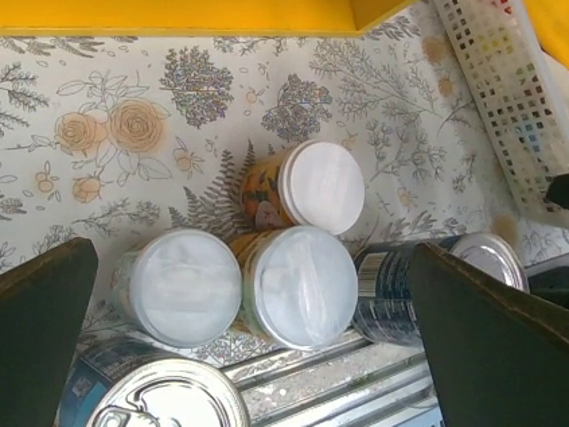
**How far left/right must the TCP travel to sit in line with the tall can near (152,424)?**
The sideways correction needed to align the end effector with the tall can near (152,424) is 4.6 centimetres left.

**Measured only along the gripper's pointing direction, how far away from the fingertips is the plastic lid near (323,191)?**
The plastic lid near (323,191) lies ahead of the gripper tips, along the gripper axis, by 14.1 centimetres.

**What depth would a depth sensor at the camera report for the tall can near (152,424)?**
The distance between the lens and the tall can near (152,424) is 24.5 centimetres.

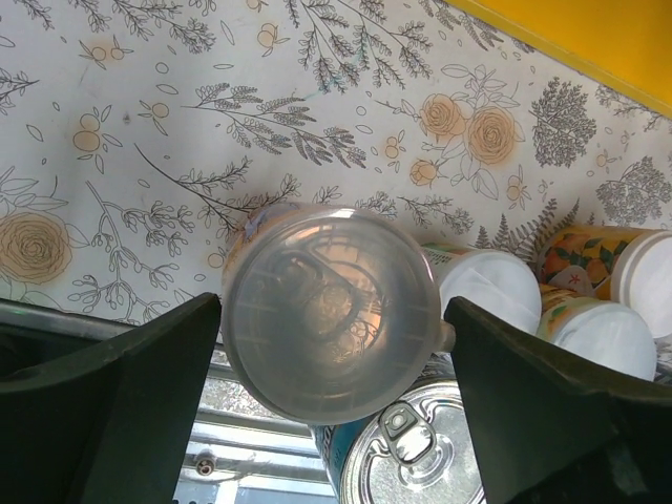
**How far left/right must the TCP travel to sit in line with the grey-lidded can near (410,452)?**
The sideways correction needed to align the end effector with the grey-lidded can near (410,452) is 3.4 centimetres right.

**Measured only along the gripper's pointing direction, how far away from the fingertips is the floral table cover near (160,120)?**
The floral table cover near (160,120) lies ahead of the gripper tips, along the gripper axis, by 12.3 centimetres.

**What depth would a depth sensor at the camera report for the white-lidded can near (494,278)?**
The distance between the lens and the white-lidded can near (494,278) is 21.5 centimetres.

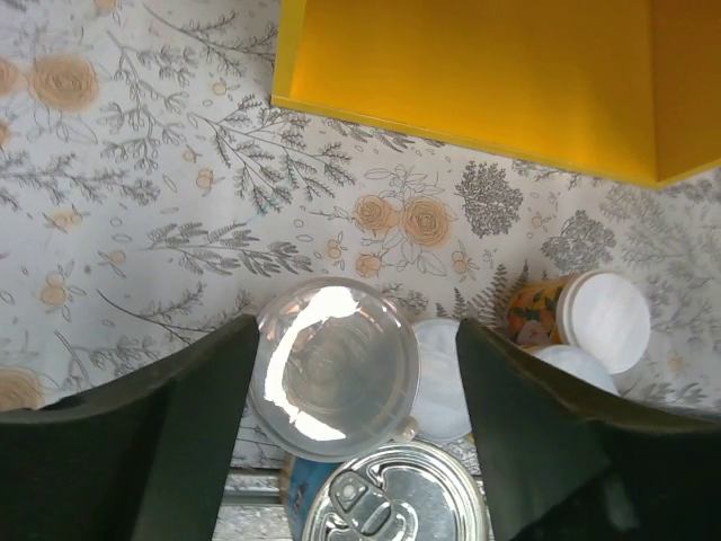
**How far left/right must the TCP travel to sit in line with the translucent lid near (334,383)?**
The sideways correction needed to align the end effector with the translucent lid near (334,383) is 0.7 centimetres left.

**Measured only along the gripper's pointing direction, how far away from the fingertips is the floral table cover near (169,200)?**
The floral table cover near (169,200) lies ahead of the gripper tips, along the gripper axis, by 14.2 centimetres.

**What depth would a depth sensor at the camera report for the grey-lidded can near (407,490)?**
The distance between the lens and the grey-lidded can near (407,490) is 19.1 centimetres.

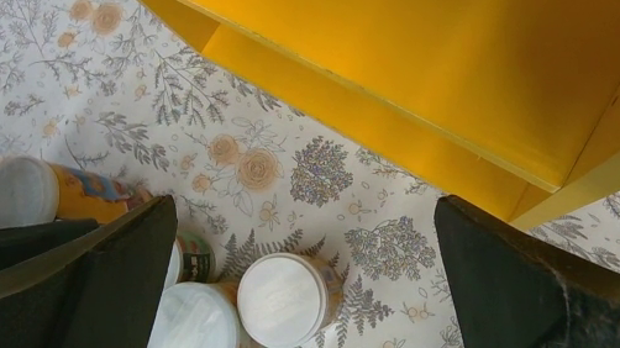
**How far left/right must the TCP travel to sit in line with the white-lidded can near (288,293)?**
The sideways correction needed to align the end effector with the white-lidded can near (288,293) is 1.4 centimetres left.

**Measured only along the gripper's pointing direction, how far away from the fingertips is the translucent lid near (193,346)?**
The translucent lid near (193,346) lies ahead of the gripper tips, along the gripper axis, by 2.4 centimetres.

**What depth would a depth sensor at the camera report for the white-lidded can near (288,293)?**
The distance between the lens and the white-lidded can near (288,293) is 34.1 centimetres.

